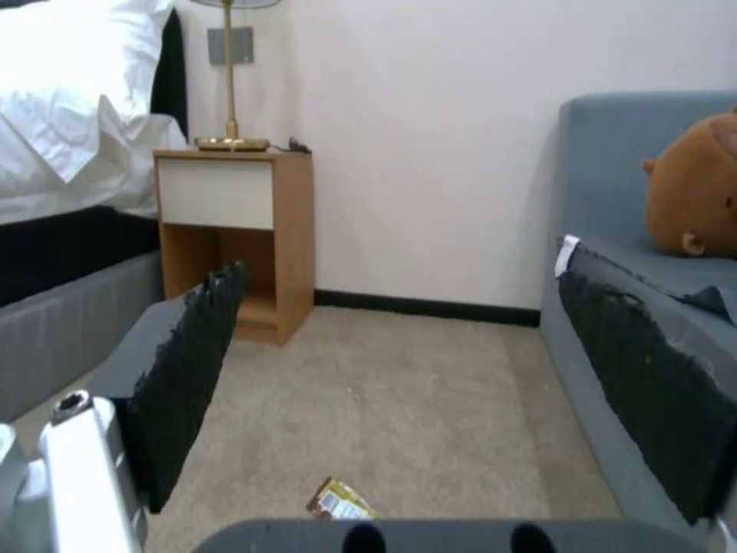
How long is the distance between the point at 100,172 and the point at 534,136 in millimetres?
1241

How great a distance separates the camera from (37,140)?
0.795 m

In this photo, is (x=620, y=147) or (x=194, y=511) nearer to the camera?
(x=194, y=511)

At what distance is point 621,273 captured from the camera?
26.07 inches

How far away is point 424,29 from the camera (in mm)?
1215

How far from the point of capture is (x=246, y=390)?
94.4 centimetres

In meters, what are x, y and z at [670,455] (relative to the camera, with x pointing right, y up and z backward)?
(0.066, -0.029, -0.080)

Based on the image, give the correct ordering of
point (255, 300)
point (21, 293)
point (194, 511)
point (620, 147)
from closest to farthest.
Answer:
1. point (194, 511)
2. point (21, 293)
3. point (620, 147)
4. point (255, 300)

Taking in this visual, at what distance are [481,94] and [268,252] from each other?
2.816 ft

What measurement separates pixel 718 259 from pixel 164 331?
88.6 cm

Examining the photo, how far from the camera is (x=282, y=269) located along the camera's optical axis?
113.2 centimetres

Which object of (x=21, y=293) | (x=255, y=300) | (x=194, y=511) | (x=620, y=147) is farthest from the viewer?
(x=255, y=300)

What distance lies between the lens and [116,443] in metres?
0.069

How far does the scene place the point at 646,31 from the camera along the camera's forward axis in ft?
3.591

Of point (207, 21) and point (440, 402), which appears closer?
point (440, 402)

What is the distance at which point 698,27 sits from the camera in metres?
1.069

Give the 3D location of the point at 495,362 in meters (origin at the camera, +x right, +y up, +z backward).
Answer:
(0.367, -0.188, -1.083)

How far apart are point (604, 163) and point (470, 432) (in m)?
0.692

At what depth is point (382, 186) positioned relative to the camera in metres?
1.327

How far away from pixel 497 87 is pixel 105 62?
47.85 inches

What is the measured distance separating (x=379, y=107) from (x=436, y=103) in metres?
0.193

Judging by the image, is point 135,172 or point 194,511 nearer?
point 194,511

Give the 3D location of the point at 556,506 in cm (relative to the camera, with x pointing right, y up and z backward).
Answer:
(33.0, -30.4, -65.4)
